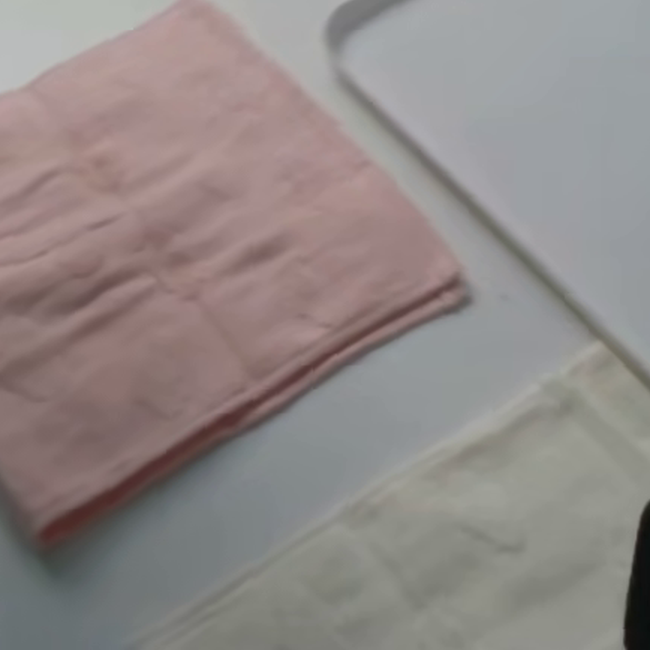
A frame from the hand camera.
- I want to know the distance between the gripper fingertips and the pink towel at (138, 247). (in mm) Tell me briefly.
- Around 347 mm, I'd say.
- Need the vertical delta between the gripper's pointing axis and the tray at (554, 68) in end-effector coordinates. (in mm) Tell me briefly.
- Moving 2 mm up aligns it.
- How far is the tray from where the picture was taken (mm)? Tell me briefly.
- Somewhere near 490 mm.
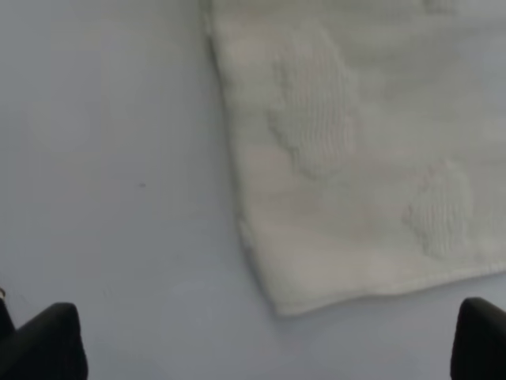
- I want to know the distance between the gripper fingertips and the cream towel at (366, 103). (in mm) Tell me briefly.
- Around 92 mm, I'd say.
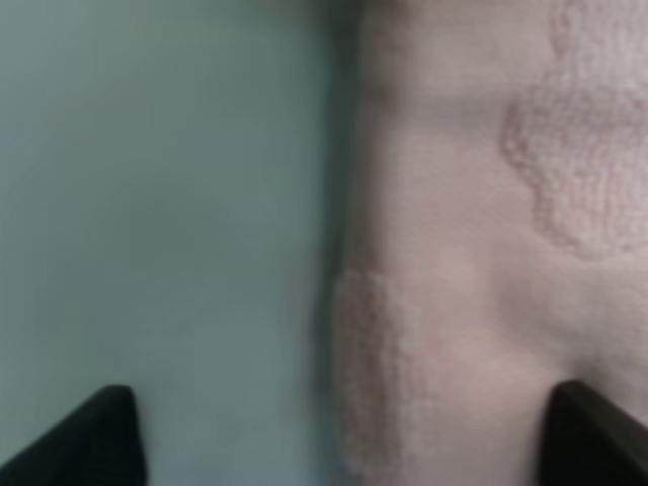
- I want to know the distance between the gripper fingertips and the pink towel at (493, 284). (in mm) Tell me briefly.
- Around 40 mm, I'd say.
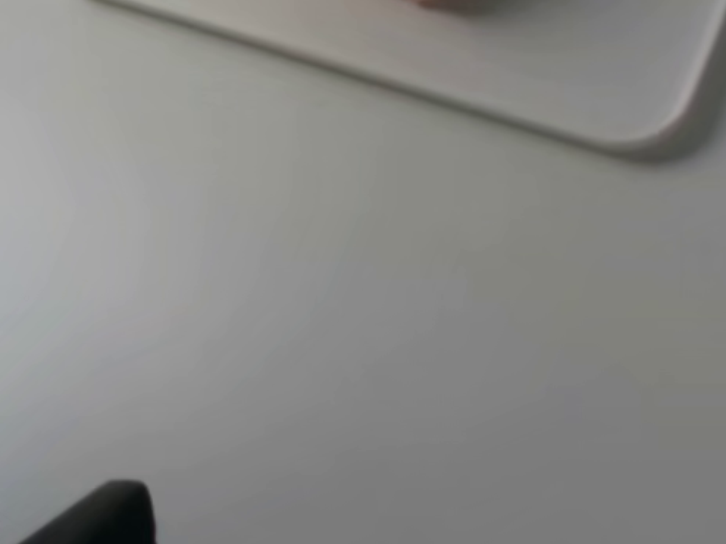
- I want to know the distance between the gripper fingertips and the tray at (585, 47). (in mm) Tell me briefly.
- Around 360 mm, I'd say.
